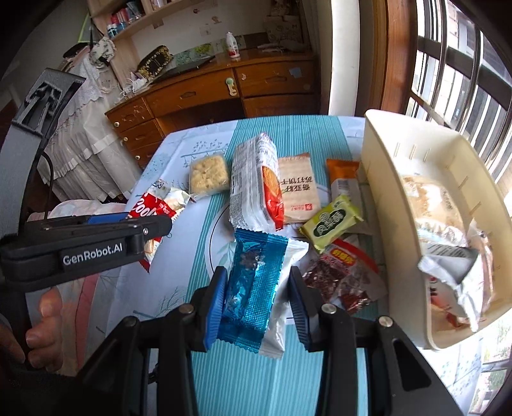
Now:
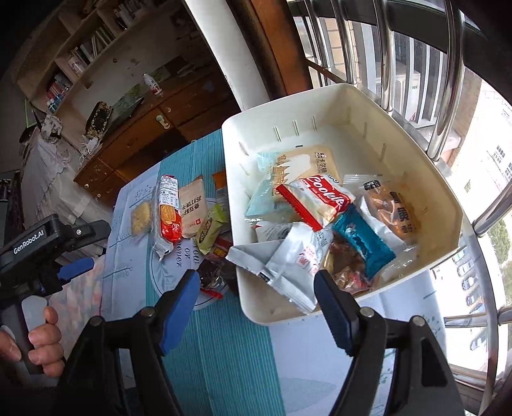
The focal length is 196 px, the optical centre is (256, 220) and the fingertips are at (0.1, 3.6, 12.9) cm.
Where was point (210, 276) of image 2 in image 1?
[330, 284]
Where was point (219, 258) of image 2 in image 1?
[343, 264]
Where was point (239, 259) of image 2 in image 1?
[435, 271]
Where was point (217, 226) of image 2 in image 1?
[351, 223]
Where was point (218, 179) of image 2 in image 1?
[339, 167]
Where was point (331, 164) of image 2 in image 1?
[452, 204]
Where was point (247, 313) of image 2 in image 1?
[430, 334]
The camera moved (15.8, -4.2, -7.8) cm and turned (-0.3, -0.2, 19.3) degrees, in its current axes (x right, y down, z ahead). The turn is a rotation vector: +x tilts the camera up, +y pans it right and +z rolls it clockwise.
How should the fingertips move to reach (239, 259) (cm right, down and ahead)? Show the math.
In image 1: (435, 271)
Lens distortion: too large to triangulate
Depth by eye ≈ 17.3 cm
Right of the camera = (x − centre x) × depth ÷ focal length = (239 − 256) × 17.3 ÷ 196 = -1.5 cm
Down from the camera = (y − centre y) × depth ÷ focal length = (259 − 220) × 17.3 ÷ 196 = 3.4 cm
Offset = (right, down, depth) − fingertips = (-1.5, 3.4, 17.3) − (0.1, 3.6, 12.9) = (-1.6, -0.2, 4.4) cm
Between the fingers? no
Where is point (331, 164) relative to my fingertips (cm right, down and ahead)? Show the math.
In image 1: (452, 204)
Lens distortion: too large to triangulate
Depth by eye ≈ 25.2 cm
Right of the camera ≈ 10.4 cm
Down from the camera ≈ -7.8 cm
Offset = (right, down, depth) − fingertips = (10.4, -7.8, 25.2) − (0.1, 3.6, 12.9) = (10.3, -11.4, 12.3) cm
Between the fingers? no
